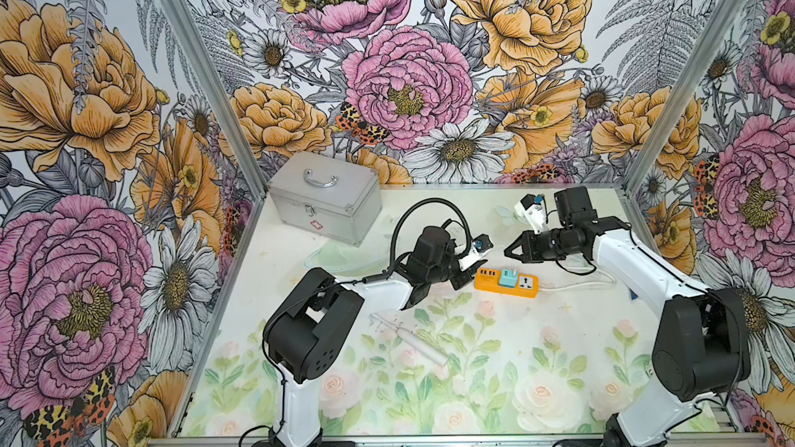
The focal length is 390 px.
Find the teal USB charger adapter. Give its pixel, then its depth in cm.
(509, 279), 94.7 cm
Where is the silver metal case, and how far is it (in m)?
(340, 201), 0.993 m
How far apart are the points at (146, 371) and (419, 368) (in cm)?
55.1
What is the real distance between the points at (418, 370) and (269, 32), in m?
0.85
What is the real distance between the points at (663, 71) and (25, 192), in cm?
128.1
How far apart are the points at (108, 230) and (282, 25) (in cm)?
55.8
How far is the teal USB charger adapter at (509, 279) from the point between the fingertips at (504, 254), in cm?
8.6
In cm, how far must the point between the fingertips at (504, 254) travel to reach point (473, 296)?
16.2
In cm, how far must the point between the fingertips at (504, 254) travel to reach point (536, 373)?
27.2
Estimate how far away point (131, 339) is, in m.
0.74
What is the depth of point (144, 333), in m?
0.77
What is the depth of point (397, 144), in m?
1.16
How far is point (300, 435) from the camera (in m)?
0.62
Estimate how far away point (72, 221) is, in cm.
61.5
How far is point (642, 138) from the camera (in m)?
1.14
